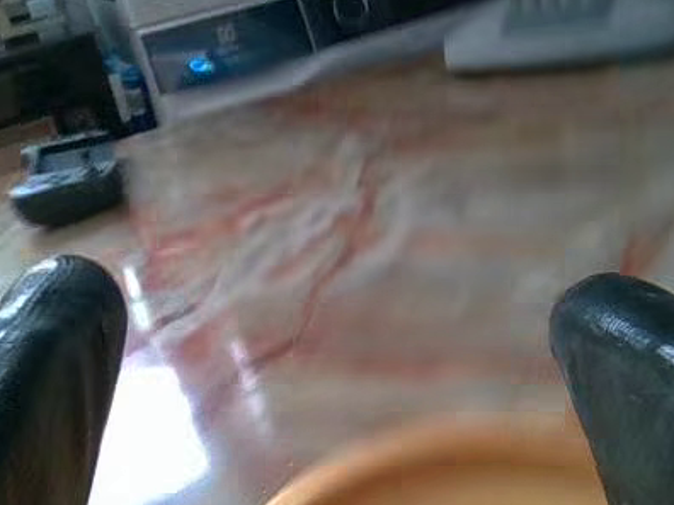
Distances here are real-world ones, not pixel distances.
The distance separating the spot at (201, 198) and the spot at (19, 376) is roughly 49.7 centimetres.
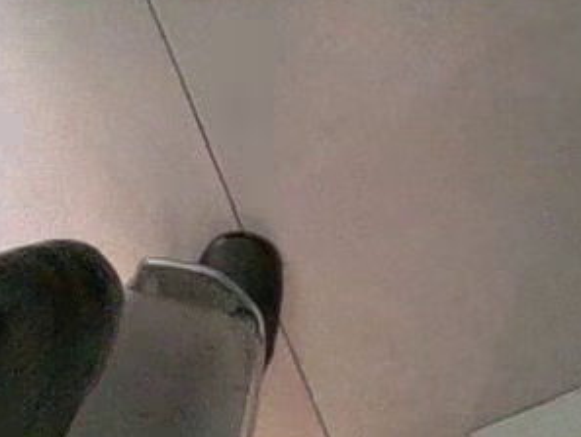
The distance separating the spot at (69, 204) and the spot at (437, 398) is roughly 32.6 centimetres.
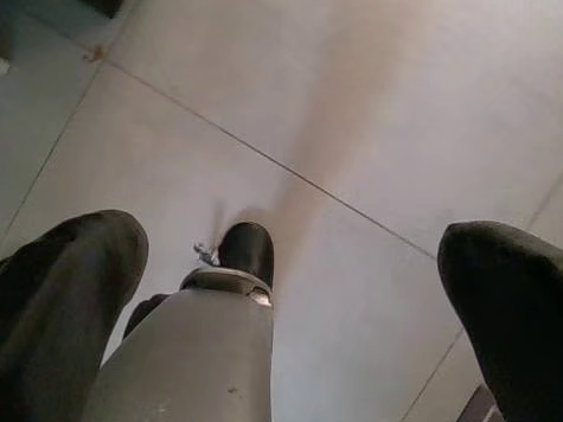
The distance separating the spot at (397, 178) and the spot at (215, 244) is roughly 25.0 centimetres.
